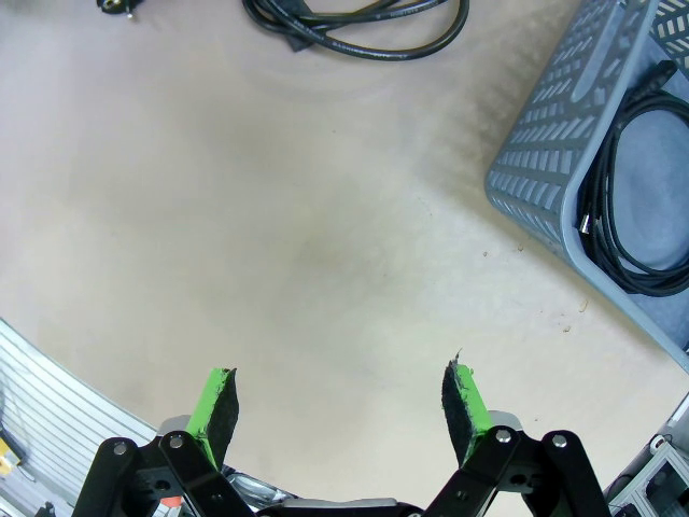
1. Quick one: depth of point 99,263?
26.4 cm
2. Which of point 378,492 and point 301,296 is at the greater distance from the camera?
point 378,492
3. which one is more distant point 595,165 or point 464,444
point 595,165
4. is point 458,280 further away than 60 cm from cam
no
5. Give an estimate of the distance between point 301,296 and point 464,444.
17.7 cm
